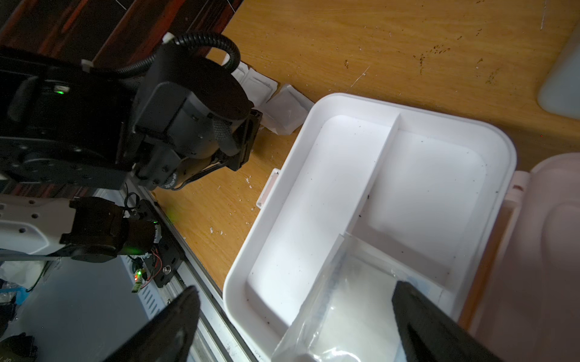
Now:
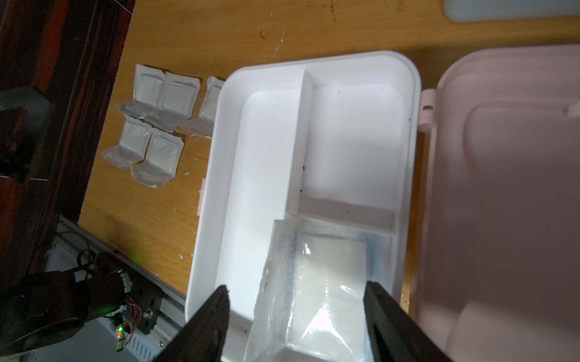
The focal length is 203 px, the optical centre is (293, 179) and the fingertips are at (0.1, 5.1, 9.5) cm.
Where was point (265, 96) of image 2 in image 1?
[348, 121]
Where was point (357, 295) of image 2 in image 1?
[393, 334]
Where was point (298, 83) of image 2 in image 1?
[389, 123]
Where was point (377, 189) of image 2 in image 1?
[438, 242]
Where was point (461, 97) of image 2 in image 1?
[549, 188]
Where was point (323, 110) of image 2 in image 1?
[401, 152]
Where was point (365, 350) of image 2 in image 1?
out of view
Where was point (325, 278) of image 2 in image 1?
[363, 305]
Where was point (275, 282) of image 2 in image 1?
[320, 289]
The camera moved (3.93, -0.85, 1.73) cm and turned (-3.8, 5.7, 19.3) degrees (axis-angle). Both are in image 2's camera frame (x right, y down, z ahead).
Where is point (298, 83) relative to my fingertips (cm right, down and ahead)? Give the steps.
In image 1: (389, 123)
Lens distortion: small
Without the rotation = (389, 123) rotated by (3.8, -5.7, -19.3) degrees = (342, 86)
Parallax in x = 342 - 298 = 44 px
Pixels from centre = 342 - 293 = 49 px
Depth = (focal length * move right - pixels from centre * move ahead) / parallax = (203 * 3.93 - 49 * 1.73) / 44 = (797.79 - 84.77) / 44 = 713.02 / 44 = 16.2 cm
Right of the camera ≈ 0.4 cm
Down from the camera ≈ -7.2 cm
Offset = (right, down, depth) - fingertips = (0.4, -7.2, 16.2) - (0.1, 5.1, 9.5) = (0.3, -12.3, 6.7) cm
Would closing now pinch that exact spot? no
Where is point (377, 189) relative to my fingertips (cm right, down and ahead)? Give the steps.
In image 1: (438, 242)
Lens distortion: small
Without the rotation = (438, 242) rotated by (3.8, -5.7, -19.3) degrees = (418, 180)
Parallax in x = 418 - 377 = 41 px
Pixels from centre = 418 - 293 = 125 px
Depth = (focal length * move right - pixels from centre * move ahead) / parallax = (203 * 3.93 - 125 * 1.73) / 41 = (797.79 - 216.25) / 41 = 581.54 / 41 = 14.2 cm
Right of the camera = (x - centre x) * depth / focal length = (377 - 293) * 14.2 / 203 = 5.9 cm
Down from the camera = (y - centre y) * depth / focal length = (189 - 179) * 14.2 / 203 = 0.7 cm
Offset = (right, down, depth) - fingertips = (5.9, 0.7, 14.2) - (0.1, 5.1, 9.5) = (5.8, -4.4, 4.7) cm
Would closing now pinch that exact spot? no
